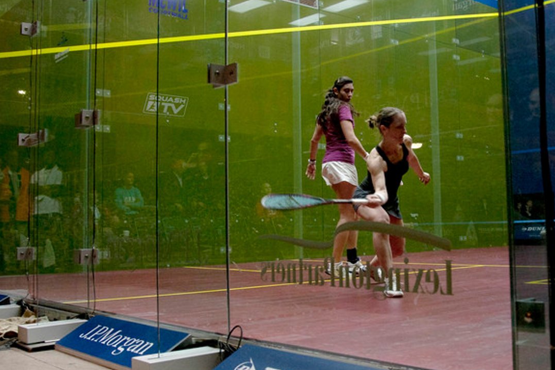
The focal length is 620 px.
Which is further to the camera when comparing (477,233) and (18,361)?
(477,233)

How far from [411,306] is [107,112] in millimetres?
2079

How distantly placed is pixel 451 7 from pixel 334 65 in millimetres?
1460

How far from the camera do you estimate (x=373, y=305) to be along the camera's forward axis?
11.4 ft

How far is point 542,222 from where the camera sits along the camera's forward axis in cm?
160

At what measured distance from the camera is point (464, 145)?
603 centimetres

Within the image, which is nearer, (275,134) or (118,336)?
(118,336)

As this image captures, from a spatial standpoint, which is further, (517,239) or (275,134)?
(275,134)

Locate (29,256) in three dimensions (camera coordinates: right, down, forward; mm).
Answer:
(-1664, 478, 4470)

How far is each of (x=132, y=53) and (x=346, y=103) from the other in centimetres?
149

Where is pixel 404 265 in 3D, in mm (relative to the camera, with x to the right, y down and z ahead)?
(820, 519, 3945)

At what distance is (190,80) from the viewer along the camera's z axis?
2.95 metres

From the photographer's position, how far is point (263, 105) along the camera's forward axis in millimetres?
7038

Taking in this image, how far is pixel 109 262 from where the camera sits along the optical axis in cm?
389

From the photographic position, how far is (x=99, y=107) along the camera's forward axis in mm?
3675

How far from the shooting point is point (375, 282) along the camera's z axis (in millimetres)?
3937

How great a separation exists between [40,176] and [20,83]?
875mm

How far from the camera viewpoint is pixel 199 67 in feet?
8.87

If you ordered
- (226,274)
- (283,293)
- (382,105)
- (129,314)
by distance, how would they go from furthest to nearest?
(382,105), (283,293), (129,314), (226,274)

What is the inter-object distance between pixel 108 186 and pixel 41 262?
85 cm

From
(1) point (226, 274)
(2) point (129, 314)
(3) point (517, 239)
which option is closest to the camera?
(3) point (517, 239)

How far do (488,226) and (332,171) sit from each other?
3.01 m

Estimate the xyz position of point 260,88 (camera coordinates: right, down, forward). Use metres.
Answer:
(-0.19, -1.09, 7.01)
